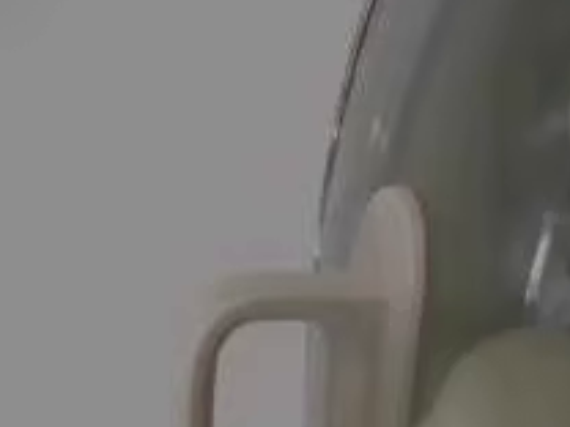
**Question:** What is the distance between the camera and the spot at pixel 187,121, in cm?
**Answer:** 45.5

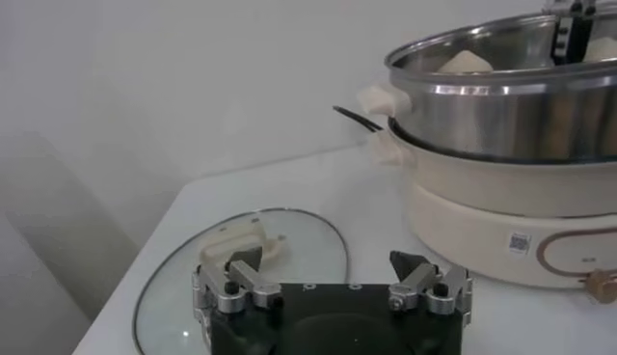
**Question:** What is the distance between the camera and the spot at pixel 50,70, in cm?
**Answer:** 59.8

